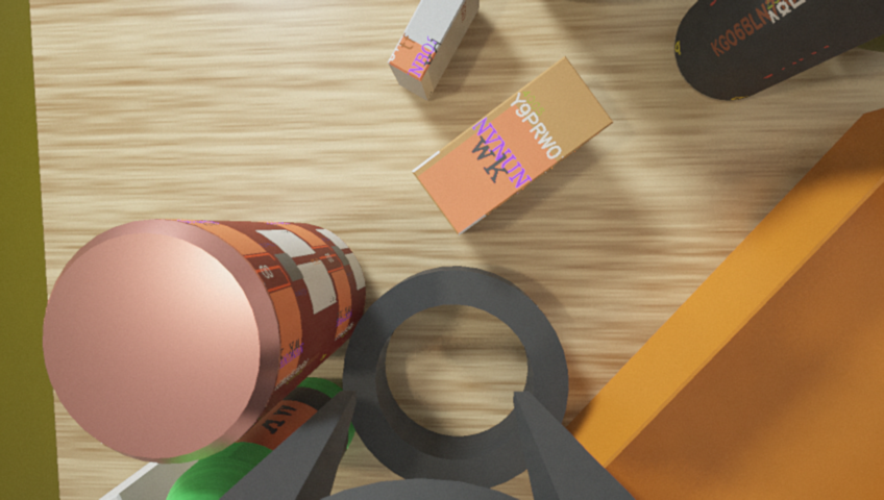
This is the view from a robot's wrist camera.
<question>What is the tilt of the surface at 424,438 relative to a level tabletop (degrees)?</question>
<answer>approx. 90°</answer>
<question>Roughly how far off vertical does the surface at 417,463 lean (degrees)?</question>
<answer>approx. 90°</answer>
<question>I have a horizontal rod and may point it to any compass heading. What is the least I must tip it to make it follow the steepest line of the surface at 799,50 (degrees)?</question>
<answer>approx. 90°</answer>
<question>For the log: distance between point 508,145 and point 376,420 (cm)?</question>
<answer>approx. 14 centimeters</answer>
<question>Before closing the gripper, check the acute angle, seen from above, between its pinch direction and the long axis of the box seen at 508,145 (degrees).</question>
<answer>approx. 36°</answer>
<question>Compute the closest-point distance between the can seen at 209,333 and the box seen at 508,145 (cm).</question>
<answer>approx. 5 centimeters</answer>
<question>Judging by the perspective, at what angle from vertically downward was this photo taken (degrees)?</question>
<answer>approx. 5°</answer>
